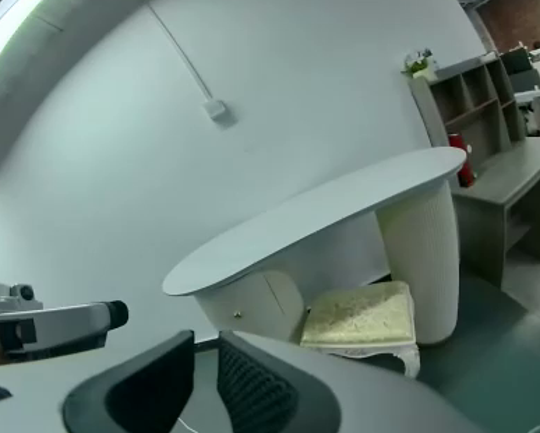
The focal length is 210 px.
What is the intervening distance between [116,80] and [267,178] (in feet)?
3.42

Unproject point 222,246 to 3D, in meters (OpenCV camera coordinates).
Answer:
(-0.192, 0.124, 0.852)

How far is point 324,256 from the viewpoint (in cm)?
117.1

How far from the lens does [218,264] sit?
0.67 metres

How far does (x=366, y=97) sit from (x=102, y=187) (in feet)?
5.13

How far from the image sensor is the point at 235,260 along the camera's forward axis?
2.116 ft

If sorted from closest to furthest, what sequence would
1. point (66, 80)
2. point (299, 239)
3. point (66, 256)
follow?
point (299, 239) → point (66, 80) → point (66, 256)

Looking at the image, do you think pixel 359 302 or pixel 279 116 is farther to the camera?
pixel 279 116

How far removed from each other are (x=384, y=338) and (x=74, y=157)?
1769mm

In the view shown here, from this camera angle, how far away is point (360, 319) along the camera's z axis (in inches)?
25.28

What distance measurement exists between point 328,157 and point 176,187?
0.80 m

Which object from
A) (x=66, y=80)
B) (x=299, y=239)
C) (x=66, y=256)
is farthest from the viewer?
(x=66, y=256)

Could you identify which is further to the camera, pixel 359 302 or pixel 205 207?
pixel 205 207

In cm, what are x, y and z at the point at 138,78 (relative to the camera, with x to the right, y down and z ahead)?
(-66.6, -79.4, 90.8)

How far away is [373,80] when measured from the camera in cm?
102.2

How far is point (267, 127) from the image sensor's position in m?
1.03

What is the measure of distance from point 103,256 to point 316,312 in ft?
4.32

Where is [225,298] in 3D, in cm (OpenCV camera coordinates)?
(-13.2, 26.0, 63.2)

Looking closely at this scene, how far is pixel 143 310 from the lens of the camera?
3.919 feet

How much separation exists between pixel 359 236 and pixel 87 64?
1.91m

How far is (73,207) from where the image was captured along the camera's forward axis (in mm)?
1008

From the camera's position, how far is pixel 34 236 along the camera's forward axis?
1013mm

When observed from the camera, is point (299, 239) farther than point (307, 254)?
No
